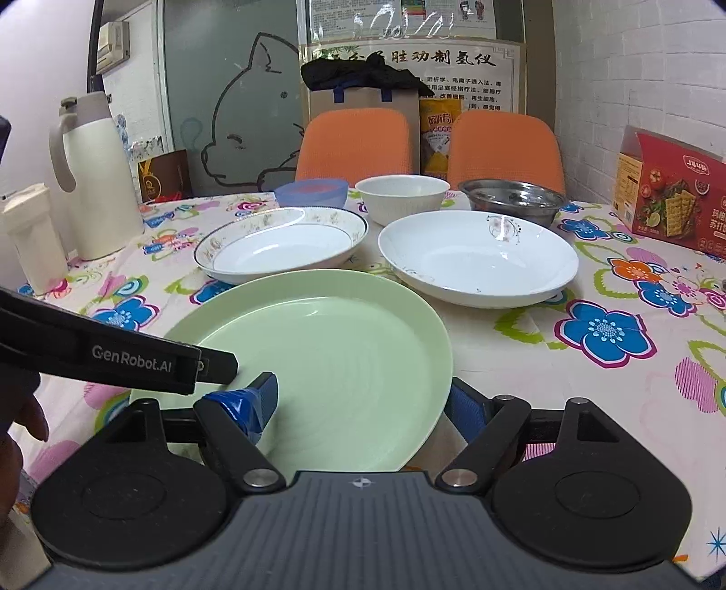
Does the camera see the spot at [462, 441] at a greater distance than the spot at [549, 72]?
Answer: no
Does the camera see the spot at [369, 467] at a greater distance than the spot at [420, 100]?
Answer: no
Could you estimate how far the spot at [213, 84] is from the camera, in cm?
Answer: 134.3 centimeters
